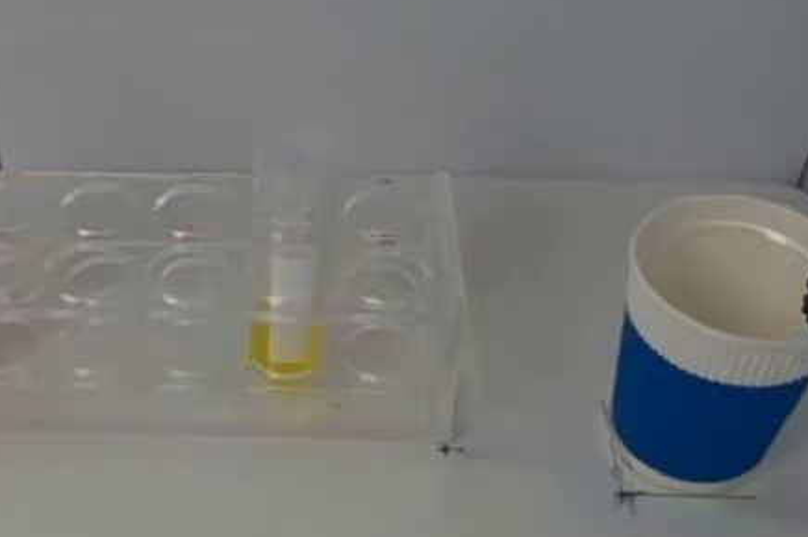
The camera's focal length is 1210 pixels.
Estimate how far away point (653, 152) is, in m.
0.592
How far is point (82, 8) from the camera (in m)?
0.540
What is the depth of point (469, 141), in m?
0.588
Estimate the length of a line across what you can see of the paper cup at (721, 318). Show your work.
Actual span: about 10.9 cm
Edges: (701, 490), (737, 194)
Span in pixels = sqrt((737 - 701)^2 + (490 - 194)^2) = 298 px
